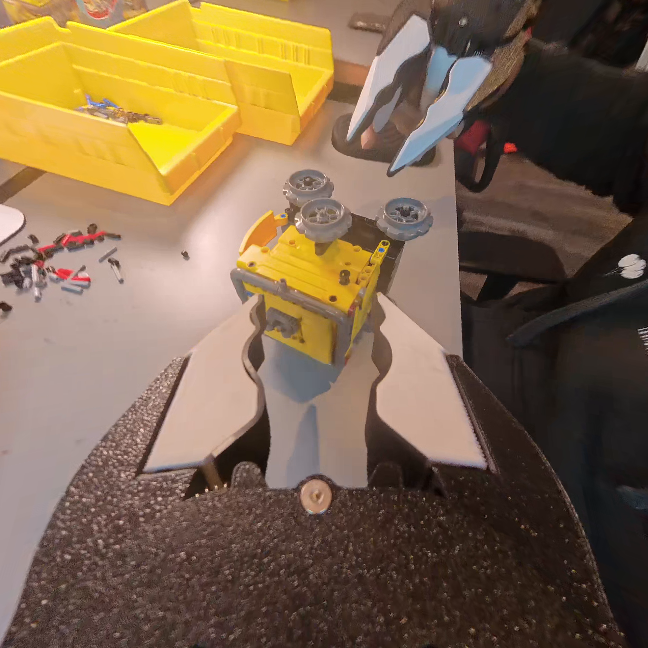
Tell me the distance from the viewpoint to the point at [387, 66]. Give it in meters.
About 0.206 metres.
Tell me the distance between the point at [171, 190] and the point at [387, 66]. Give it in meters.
Around 0.273 metres, point to point.
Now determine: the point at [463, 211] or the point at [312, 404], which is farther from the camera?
My answer is the point at [463, 211].
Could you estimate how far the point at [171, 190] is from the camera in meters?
0.337 metres or so.
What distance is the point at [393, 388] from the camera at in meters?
Around 0.080 metres.
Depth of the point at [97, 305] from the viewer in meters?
0.282 metres, roughly.
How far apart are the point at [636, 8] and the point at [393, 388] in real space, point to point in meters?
It comes to 3.369 metres.
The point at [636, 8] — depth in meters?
Looks like 1.780 metres.
